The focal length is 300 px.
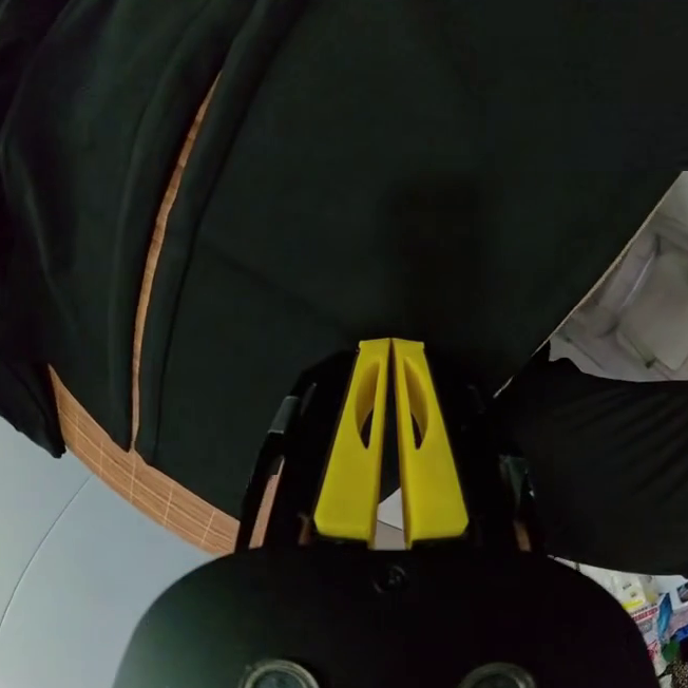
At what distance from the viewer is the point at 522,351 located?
19.6 centimetres

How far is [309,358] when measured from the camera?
0.759 feet

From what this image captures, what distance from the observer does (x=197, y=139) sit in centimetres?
17.1

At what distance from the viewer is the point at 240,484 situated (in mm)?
346

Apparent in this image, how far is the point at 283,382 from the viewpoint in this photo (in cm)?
24.8

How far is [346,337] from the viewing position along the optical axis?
0.221 metres

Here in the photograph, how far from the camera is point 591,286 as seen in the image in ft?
0.524

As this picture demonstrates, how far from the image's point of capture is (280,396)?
0.254 m

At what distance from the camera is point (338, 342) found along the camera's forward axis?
22.3 centimetres

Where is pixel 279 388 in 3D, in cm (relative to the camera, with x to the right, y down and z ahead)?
(-5.6, 3.8, 25.1)
